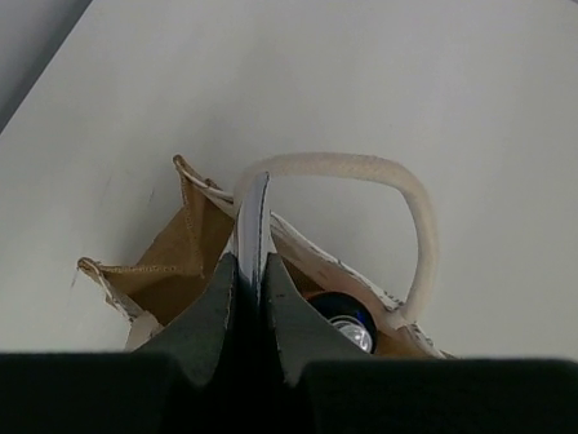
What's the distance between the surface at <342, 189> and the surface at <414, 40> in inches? 7.0 in
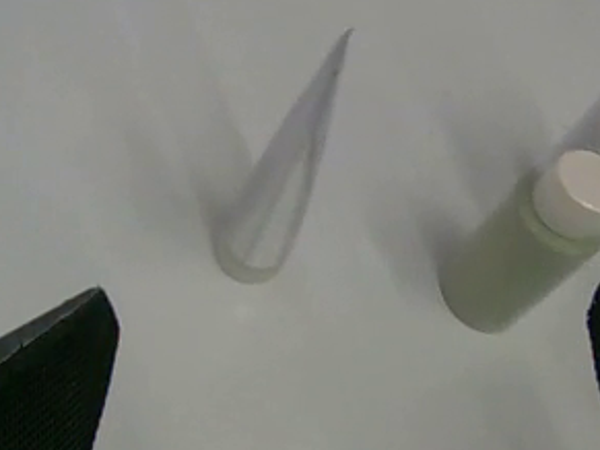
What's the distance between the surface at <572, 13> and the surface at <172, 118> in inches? 18.1 in
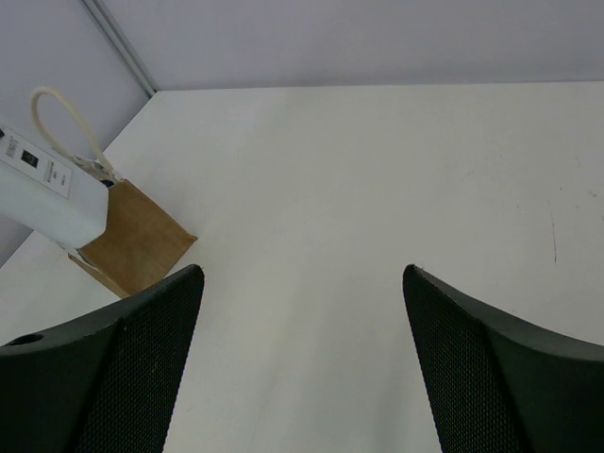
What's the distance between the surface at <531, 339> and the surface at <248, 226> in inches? 20.3 in
